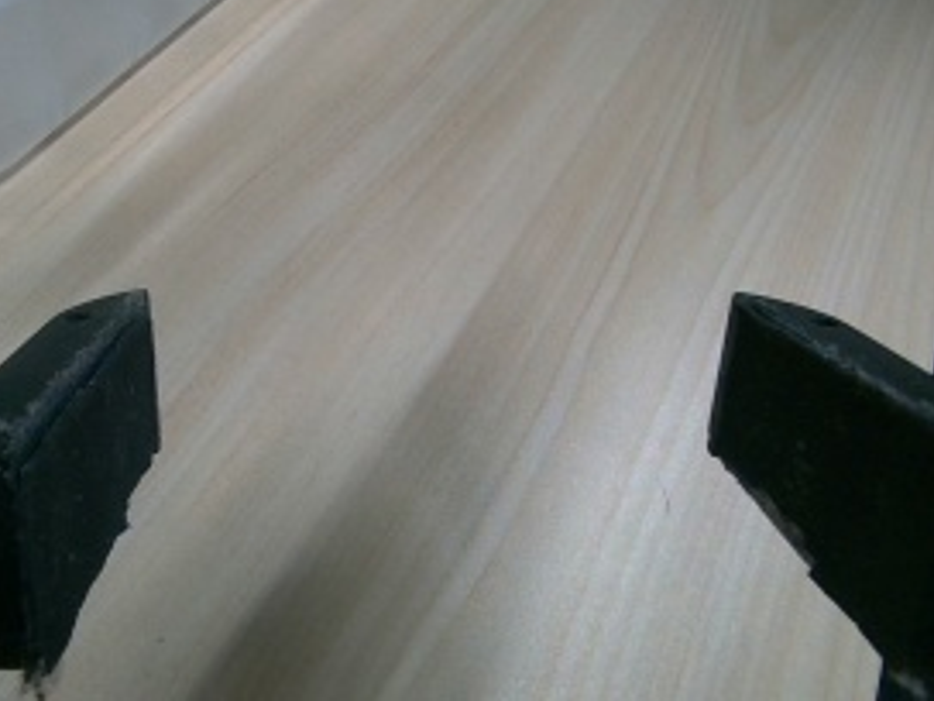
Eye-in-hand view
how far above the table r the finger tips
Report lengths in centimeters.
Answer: 4.3cm
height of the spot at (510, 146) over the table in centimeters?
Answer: 0.0cm
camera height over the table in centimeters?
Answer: 14.3cm
